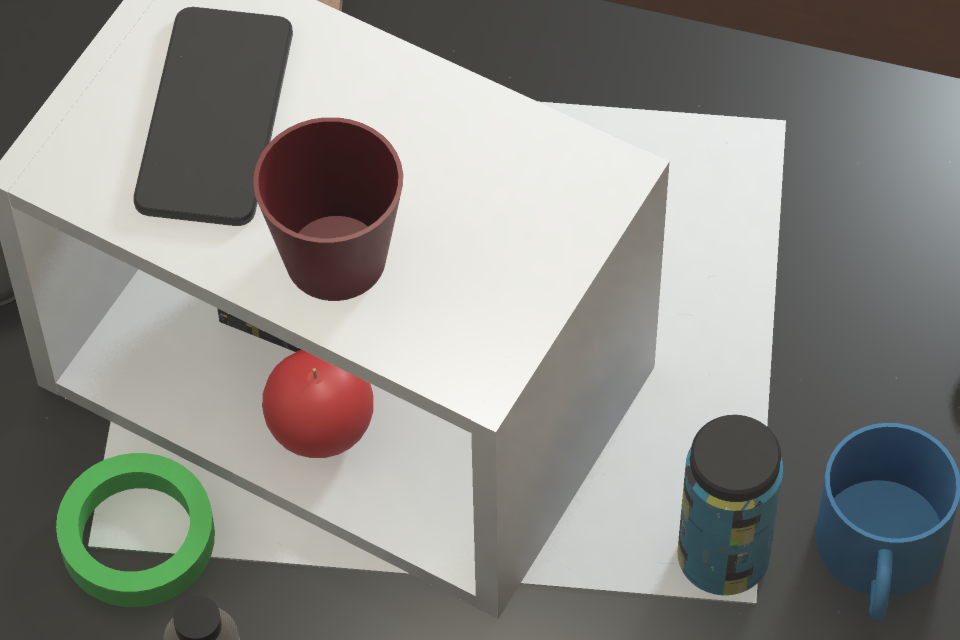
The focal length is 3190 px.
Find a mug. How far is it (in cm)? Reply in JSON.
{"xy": [887, 511], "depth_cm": 218.4}
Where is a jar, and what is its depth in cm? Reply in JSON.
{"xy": [729, 504], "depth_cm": 204.1}
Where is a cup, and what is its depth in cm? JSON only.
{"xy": [330, 200], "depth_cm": 198.7}
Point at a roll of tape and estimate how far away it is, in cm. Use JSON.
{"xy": [120, 480], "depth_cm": 218.7}
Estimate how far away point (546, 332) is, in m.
1.957
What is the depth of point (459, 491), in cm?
217.8
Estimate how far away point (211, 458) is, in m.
2.193
